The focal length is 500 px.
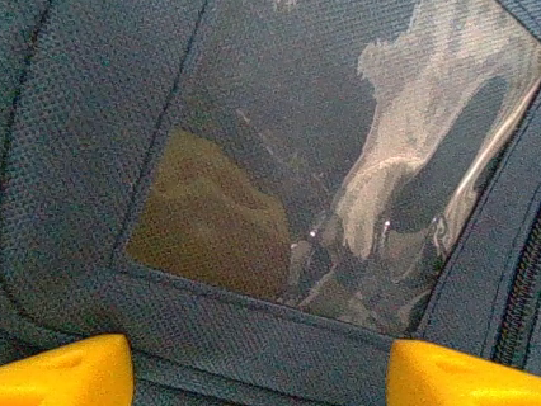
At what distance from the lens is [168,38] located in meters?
0.08

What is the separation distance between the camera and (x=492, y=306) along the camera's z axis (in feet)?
0.44

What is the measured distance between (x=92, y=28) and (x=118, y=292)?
47mm

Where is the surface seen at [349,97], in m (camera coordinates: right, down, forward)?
(0.016, -0.022, 0.103)

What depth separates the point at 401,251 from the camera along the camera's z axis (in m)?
0.12

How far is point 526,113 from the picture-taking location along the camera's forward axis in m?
0.12

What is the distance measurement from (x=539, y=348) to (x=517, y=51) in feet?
0.27

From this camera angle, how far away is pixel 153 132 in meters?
0.08

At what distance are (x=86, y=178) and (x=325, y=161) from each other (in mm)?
48

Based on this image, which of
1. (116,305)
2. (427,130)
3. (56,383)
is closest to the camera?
(56,383)

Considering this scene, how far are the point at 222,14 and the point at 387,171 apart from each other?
0.171 feet

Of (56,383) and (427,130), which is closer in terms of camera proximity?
(56,383)

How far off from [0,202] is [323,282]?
0.224 ft

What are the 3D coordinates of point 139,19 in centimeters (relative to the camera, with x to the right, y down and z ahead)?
(-2.1, -2.9, 7.6)

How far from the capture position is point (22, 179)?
7.8 centimetres

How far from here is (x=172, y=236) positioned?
0.09 m

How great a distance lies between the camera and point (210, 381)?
106 mm

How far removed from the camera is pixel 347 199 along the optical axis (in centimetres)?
11.0

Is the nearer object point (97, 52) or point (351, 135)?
point (97, 52)

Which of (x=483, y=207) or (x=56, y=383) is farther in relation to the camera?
(x=483, y=207)

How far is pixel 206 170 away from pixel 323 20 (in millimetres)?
36

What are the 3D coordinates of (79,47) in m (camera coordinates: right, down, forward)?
(-0.029, -0.024, 0.074)

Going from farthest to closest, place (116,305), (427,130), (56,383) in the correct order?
(427,130)
(116,305)
(56,383)
